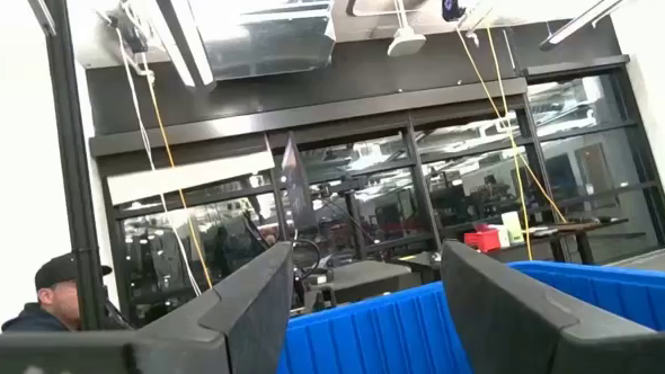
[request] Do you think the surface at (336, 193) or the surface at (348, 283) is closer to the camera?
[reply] the surface at (348, 283)
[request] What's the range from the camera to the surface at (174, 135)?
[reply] 365 cm
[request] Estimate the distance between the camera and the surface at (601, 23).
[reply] 449 cm
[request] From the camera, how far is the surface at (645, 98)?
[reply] 439 cm
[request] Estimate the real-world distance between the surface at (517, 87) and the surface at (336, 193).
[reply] 245 cm
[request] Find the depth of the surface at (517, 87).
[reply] 424 cm
